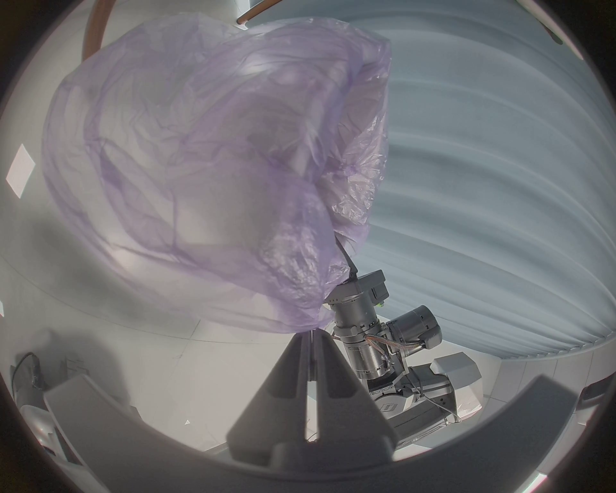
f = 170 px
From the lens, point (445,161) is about 13.5 inches away.
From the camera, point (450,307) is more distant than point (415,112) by 25.2 inches.
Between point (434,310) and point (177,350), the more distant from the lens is point (434,310).
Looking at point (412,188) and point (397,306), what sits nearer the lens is point (412,188).
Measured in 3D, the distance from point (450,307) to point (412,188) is 41.1 inches.
